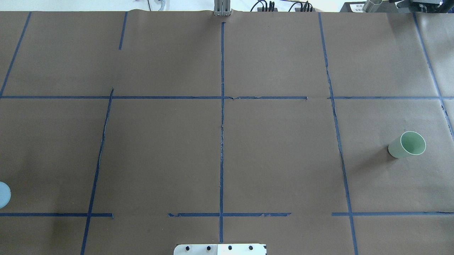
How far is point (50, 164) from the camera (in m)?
0.80
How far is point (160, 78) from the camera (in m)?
0.92
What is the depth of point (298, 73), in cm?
93.5
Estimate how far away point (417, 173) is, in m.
0.81
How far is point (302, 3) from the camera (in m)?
1.12
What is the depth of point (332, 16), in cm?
103.2
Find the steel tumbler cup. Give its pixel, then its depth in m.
(369, 6), 1.081 m
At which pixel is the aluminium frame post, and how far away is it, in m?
(222, 7), 0.992 m
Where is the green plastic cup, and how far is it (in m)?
(410, 143), 0.802 m
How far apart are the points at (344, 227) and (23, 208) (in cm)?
98.7
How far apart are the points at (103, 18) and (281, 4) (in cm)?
81.4
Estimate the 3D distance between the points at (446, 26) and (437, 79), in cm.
27.6
